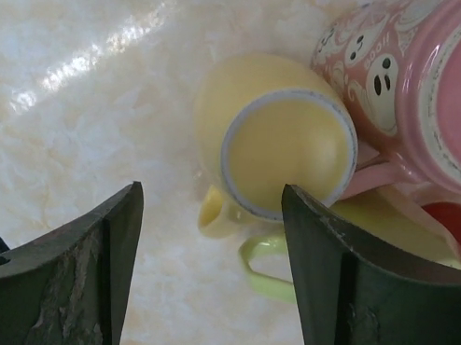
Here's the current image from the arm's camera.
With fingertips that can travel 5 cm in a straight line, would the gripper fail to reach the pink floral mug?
Yes
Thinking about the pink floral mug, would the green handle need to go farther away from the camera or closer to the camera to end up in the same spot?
closer
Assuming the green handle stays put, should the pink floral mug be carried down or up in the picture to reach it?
down
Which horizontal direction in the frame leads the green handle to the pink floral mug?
right
